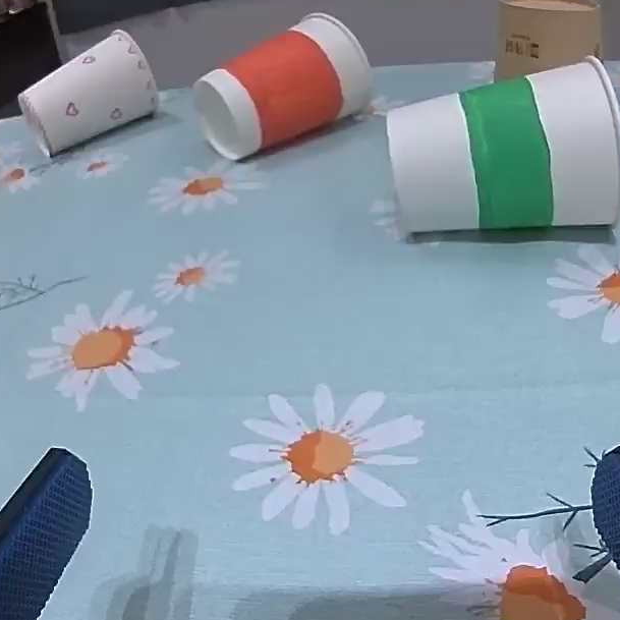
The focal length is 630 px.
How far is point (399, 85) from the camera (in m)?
0.453
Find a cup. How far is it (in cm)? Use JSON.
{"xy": [518, 154], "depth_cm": 22.5}
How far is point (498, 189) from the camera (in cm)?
23.3
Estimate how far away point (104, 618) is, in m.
0.136
